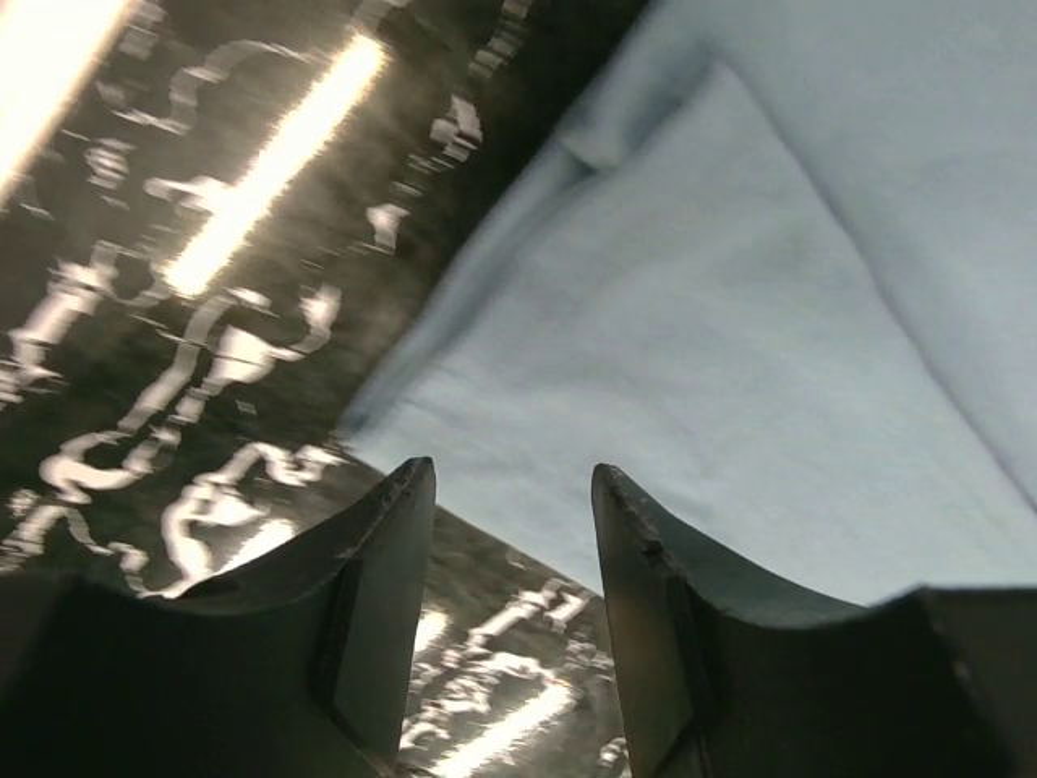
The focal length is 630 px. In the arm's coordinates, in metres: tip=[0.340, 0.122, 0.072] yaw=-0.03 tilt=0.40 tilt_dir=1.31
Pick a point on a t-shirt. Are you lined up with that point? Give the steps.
T-shirt: at (729, 324)
Spot straight below the gripper: (499, 382)
Gap right in the image ≈ 0.071 m
Gap up in the image ≈ 0.017 m
Image right, in the arm's axes = (cos(yaw), sin(yaw)) = (cos(-0.03), sin(-0.03)) = (1.000, -0.030)
Image up, in the arm's axes = (-sin(yaw), cos(yaw)) = (0.030, 1.000)
Move = gap right × image right + gap up × image up = 0.071 × (1.000, -0.030) + 0.017 × (0.030, 1.000) = (0.072, 0.015) m
Target = tip + move = (0.340, 0.122) + (0.072, 0.015) = (0.412, 0.137) m
Distance to move = √(0.072² + 0.015²) = 0.074 m
Lined up (within 0.02 m)? 0.074 ≥ 0.02, so no
